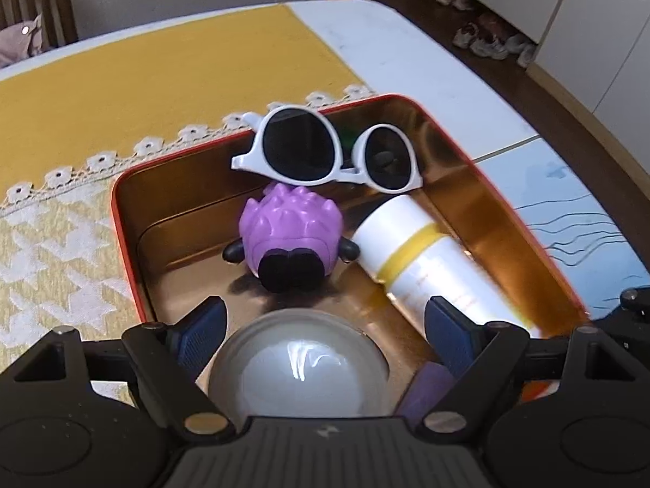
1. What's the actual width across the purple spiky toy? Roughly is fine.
5 cm
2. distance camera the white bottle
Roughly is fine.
19 cm
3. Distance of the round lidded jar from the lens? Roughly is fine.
13 cm
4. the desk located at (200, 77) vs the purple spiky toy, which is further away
the desk
